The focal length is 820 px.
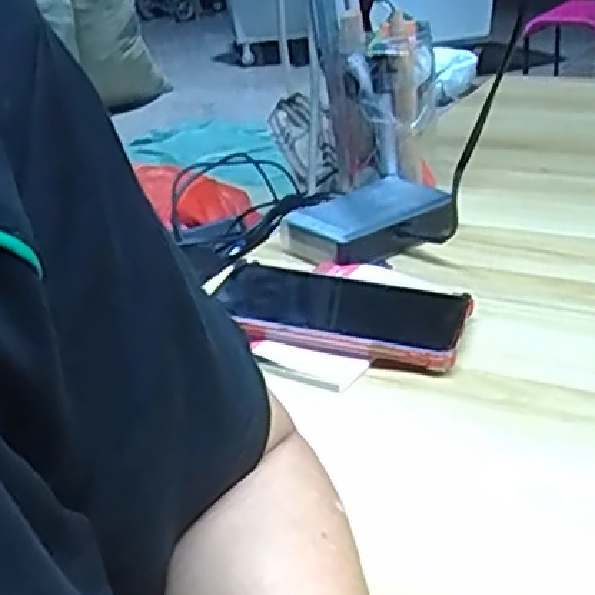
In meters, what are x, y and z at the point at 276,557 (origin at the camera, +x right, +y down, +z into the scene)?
(-0.006, 0.081, 0.254)

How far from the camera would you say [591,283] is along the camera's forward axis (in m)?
0.57

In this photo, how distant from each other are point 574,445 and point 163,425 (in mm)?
253

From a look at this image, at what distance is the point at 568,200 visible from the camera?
2.332 ft

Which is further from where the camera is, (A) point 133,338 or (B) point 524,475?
(B) point 524,475

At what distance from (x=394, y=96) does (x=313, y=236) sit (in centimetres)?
16.2

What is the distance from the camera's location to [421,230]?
62.4 centimetres

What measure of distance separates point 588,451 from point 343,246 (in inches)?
10.34

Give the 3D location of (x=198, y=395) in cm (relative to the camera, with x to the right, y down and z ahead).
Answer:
(-3.1, 3.1, 26.0)

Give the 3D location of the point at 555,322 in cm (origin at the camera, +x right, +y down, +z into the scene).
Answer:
(17.0, 1.6, 53.2)

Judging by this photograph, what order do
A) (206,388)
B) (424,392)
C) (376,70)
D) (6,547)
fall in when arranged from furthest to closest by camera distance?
(376,70) → (424,392) → (206,388) → (6,547)

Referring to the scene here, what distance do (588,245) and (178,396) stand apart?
0.47 metres

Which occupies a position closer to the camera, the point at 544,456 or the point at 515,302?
the point at 544,456

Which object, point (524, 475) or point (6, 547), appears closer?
point (6, 547)

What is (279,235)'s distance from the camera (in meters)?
0.68

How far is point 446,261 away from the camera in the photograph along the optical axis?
631mm

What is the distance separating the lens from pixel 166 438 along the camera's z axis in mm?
252

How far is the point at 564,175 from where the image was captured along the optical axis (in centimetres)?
77.4

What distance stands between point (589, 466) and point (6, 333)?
1.039 feet

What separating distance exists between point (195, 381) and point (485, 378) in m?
0.26

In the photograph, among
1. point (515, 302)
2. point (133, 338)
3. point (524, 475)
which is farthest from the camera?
point (515, 302)

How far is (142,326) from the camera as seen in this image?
9.46 inches

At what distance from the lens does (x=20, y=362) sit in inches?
7.33
